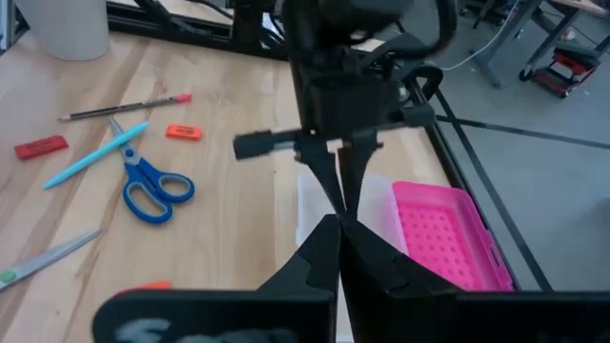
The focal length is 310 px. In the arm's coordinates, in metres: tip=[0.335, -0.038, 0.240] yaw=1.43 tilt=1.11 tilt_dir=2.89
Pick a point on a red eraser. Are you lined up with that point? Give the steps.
Red eraser: at (50, 144)
Where the gripper would land if it went straight down: below the image
Offset right in the image ≈ -0.287 m
Offset up in the image ≈ 0.221 m
Image right, in the arm's axes = (cos(yaw), sin(yaw)) = (cos(1.43), sin(1.43)) = (0.140, 0.990)
Image up, in the arm's axes = (-sin(yaw), cos(yaw)) = (-0.990, 0.140)
Move = offset right × image right + offset up × image up = -0.287 × (0.140, 0.990) + 0.221 × (-0.990, 0.140) = (-0.259, -0.253) m
New position = tip + move = (0.335, -0.038) + (-0.259, -0.253) = (0.076, -0.291) m
Distance to move = √((-0.259)² + (-0.253)²) = 0.362 m
Lined up (within 0.02 m)? 0.362 ≥ 0.02, so no
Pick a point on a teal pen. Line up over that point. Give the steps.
Teal pen: at (134, 131)
Where the gripper would land if it went straight down: below the image
Offset right in the image ≈ -0.201 m
Offset up in the image ≈ 0.261 m
Image right, in the arm's axes = (cos(yaw), sin(yaw)) = (cos(1.43), sin(1.43)) = (0.140, 0.990)
Image up, in the arm's axes = (-sin(yaw), cos(yaw)) = (-0.990, 0.140)
Move = offset right × image right + offset up × image up = -0.201 × (0.140, 0.990) + 0.261 × (-0.990, 0.140) = (-0.287, -0.162) m
New position = tip + move = (0.335, -0.038) + (-0.287, -0.162) = (0.048, -0.200) m
Distance to move = √((-0.287)² + (-0.162)²) = 0.330 m
Lined up before moving (within 0.02 m)? 0.330 ≥ 0.02, so no
